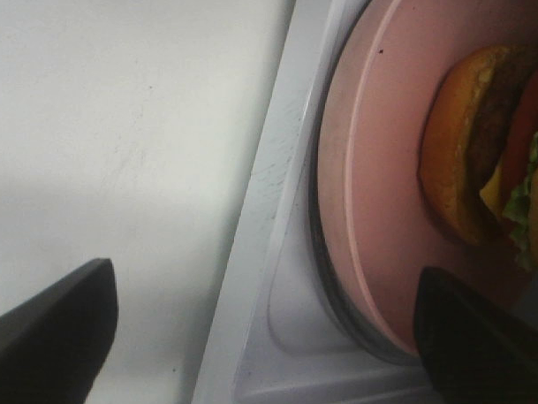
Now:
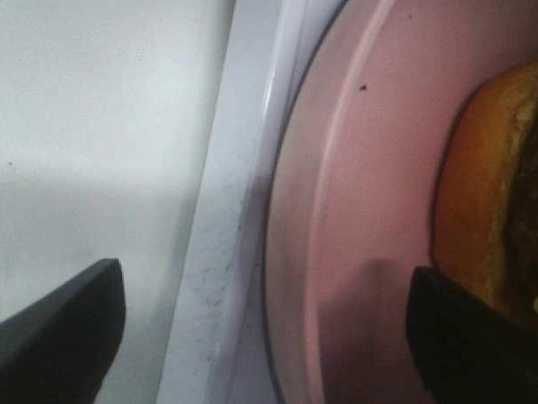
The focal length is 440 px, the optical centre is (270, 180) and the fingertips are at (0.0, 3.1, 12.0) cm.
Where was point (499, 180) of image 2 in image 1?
[464, 117]
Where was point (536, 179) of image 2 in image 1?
[487, 115]
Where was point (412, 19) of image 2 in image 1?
[415, 10]
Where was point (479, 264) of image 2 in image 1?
[448, 174]
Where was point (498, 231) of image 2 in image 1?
[462, 151]
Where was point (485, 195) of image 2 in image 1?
[455, 126]
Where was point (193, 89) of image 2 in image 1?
[261, 50]
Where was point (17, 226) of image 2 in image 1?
[151, 128]
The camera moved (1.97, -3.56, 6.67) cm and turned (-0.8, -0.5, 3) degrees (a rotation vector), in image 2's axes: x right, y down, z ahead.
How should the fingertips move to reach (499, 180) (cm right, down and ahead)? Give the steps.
Match in image 1: (464, 117)
Lens distortion: small
Corrected for the turn = (464, 117) rotated by (0.8, 0.5, -3) degrees = (465, 100)
Disparity in y = 100 - 180 = -80 px
Pixels from centre = 100 - 180 = -80 px
Depth = (focal length · move down - pixels from centre · move ahead) / disparity = (440 · (-3.56) - (-80) · 6.67) / (-80) = (-1566.4 - (-533.6)) / (-80) = -1032.8 / (-80) = 12.9 cm
Right of the camera = (x - centre x) · depth / focal length = (499 - 270) · 12.9 / 440 = 6.7 cm
Down from the camera = (y - centre y) · depth / focal length = (180 - 180) · 12.9 / 440 = 0.0 cm
From the fingertips = (right, down, depth) - fingertips = (6.7, 0.0, 12.9) - (0.0, 3.1, 12.0) = (6.7, -3.1, 0.9) cm
Between the fingers? no
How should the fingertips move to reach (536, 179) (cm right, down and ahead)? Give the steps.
Match in image 1: (487, 115)
Lens distortion: small
Corrected for the turn = (487, 115) rotated by (0.8, 0.5, -3) degrees = (488, 97)
Disparity in y = 97 - 179 = -82 px
Pixels from centre = 97 - 180 = -83 px
Depth = (focal length · move down - pixels from centre · move ahead) / disparity = (440 · (-3.56) - (-83) · 6.67) / (-82) = (-1566.4 - (-553.61)) / (-82) = -1012.79 / (-82) = 12.4 cm
Right of the camera = (x - centre x) · depth / focal length = (536 - 270) · 12.4 / 440 = 7.5 cm
Down from the camera = (y - centre y) · depth / focal length = (179 - 180) · 12.4 / 440 = 0.0 cm
From the fingertips = (right, down, depth) - fingertips = (7.5, 0.0, 12.4) - (0.0, 3.1, 12.0) = (7.5, -3.1, 0.4) cm
Between the fingers? no
